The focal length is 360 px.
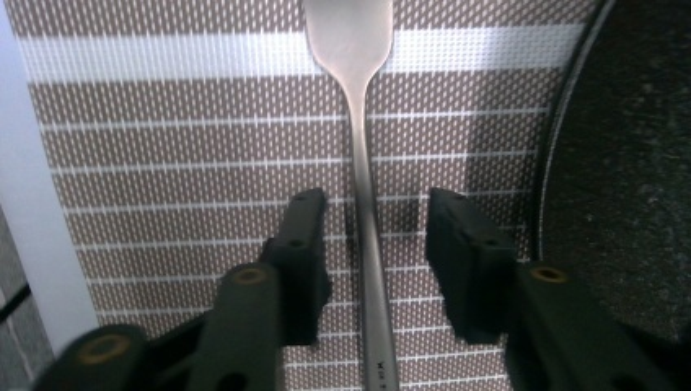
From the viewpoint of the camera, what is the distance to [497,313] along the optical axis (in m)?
0.073

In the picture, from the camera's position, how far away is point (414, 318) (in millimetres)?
129

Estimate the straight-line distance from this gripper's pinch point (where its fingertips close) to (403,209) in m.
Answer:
0.011

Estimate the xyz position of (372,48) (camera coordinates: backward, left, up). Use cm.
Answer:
(-9.8, -0.8, 4.1)

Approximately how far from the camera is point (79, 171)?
0.107 metres

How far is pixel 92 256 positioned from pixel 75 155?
3.5 cm

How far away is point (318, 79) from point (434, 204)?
0.156ft

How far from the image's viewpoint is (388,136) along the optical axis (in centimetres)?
10.7

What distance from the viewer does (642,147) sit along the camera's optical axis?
0.098 m

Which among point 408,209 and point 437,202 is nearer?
point 437,202

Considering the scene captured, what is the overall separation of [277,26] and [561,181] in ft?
0.287

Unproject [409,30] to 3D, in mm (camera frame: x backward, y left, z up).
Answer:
(-98, -18, 46)

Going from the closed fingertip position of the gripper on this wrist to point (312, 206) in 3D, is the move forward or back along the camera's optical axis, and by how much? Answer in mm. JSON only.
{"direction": "back", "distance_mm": 27}

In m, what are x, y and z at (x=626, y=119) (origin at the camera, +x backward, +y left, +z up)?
(-0.093, -0.075, 0.020)

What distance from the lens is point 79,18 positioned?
93 millimetres

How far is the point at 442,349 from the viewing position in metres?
0.134

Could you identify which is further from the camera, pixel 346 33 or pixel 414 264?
pixel 414 264

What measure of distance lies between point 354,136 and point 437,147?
0.026m

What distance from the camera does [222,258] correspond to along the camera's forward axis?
4.67 inches

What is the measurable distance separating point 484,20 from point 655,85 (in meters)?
0.047

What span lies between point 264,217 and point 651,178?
0.382 feet

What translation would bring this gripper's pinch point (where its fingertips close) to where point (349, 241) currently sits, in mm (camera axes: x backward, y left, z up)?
(-6, 7, -9)

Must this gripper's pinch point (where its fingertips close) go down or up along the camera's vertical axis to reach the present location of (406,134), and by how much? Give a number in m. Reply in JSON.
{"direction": "up", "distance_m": 0.025}

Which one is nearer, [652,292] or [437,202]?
[437,202]

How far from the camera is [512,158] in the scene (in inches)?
4.39
